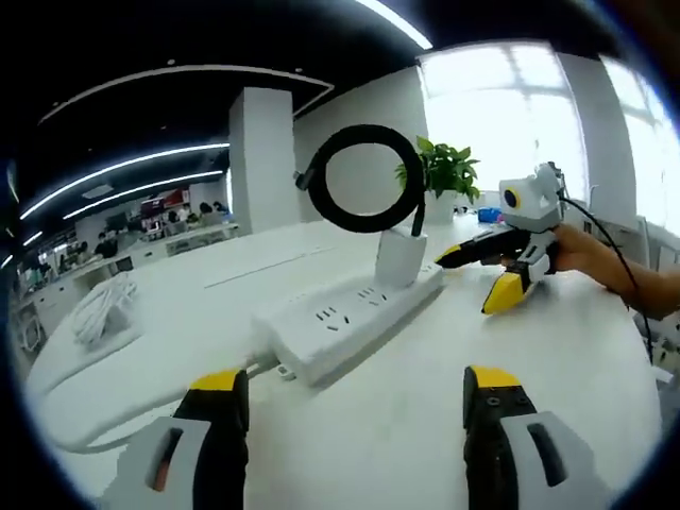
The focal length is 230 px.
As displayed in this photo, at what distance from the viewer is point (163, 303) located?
0.837 feet

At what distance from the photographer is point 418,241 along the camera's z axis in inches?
7.71

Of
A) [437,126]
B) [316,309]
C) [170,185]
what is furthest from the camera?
[170,185]

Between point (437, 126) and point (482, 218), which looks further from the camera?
point (437, 126)

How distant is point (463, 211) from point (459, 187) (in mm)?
428

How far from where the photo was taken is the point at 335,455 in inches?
3.06

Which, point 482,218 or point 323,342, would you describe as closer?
point 323,342

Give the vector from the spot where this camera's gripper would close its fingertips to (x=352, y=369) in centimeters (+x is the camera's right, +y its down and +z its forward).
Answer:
(0.4, 1.7, 1.4)

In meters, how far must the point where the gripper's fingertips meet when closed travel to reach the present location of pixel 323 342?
0.016

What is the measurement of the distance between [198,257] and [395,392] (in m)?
0.668

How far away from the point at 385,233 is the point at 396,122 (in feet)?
8.800

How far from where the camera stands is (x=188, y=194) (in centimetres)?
414.8

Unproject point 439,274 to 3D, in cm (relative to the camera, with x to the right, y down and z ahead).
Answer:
(10.2, 0.9, 24.3)

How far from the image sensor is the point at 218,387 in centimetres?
7.9

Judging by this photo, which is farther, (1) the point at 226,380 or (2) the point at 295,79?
(2) the point at 295,79

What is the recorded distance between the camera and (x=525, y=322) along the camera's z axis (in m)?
0.157

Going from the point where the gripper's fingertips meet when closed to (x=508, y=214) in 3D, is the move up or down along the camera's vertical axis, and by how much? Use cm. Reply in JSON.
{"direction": "up", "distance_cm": 11.8}

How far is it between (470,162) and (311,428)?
1.029 meters

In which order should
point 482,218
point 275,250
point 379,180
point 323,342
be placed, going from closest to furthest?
point 323,342 < point 275,250 < point 482,218 < point 379,180

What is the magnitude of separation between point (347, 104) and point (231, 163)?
6.010ft

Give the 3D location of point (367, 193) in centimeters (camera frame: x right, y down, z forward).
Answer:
(22.1, -94.7, 283.1)

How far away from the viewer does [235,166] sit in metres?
2.488

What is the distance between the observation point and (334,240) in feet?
1.895

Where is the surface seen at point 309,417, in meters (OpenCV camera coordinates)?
(-0.022, 0.082, 0.101)

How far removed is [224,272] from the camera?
381 mm

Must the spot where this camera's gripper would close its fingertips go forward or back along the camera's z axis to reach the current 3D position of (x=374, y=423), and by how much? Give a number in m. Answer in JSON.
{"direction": "back", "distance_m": 0.029}

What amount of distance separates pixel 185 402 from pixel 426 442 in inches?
4.38
